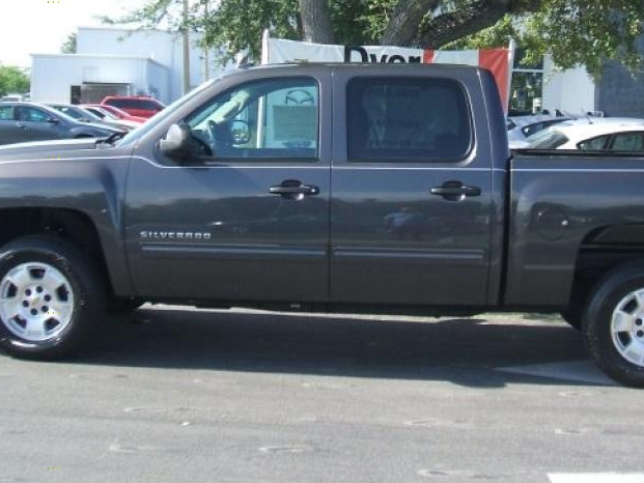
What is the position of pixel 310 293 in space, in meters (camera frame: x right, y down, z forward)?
(-0.07, 0.34, 6.66)

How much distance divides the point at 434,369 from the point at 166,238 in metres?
2.08

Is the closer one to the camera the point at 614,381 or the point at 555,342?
the point at 614,381

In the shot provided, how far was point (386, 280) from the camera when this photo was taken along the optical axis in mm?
6555

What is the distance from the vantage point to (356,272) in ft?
21.5

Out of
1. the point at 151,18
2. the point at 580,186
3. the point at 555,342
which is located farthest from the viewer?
the point at 151,18

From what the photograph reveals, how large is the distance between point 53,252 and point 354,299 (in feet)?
6.69

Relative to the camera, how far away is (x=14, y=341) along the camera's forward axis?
6.96m

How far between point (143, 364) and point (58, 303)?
721 mm

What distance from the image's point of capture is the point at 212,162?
665 cm

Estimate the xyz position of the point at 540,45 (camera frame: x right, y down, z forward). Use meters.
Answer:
(3.53, -3.17, 16.02)

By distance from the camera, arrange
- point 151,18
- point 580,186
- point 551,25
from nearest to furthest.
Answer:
point 580,186 → point 551,25 → point 151,18

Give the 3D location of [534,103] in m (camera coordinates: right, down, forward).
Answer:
(8.36, -5.44, 39.10)

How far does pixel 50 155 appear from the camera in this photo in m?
6.85

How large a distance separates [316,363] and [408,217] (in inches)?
55.6

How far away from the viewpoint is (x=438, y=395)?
6477 millimetres

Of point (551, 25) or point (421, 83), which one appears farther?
point (551, 25)

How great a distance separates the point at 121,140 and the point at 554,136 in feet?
21.4

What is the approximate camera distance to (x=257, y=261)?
21.7 feet

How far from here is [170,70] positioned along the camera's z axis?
6155 centimetres

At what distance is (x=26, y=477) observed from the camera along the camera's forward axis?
5.00m

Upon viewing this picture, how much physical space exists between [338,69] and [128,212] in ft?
5.51
